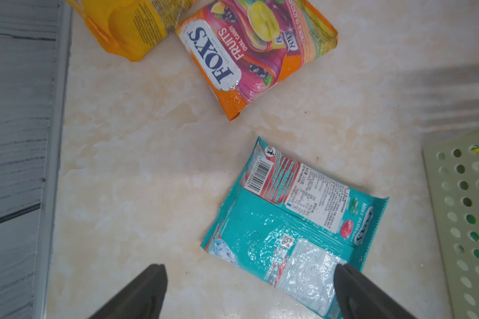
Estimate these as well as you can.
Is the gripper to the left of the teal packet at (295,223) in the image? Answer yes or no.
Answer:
yes
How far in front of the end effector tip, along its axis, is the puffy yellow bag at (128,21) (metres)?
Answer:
0.175 m
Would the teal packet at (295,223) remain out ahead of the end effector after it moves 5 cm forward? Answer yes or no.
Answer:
yes
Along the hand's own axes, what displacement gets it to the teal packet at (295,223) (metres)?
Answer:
right 0.052 m / down 0.045 m / forward 0.080 m
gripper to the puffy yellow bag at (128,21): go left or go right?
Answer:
left
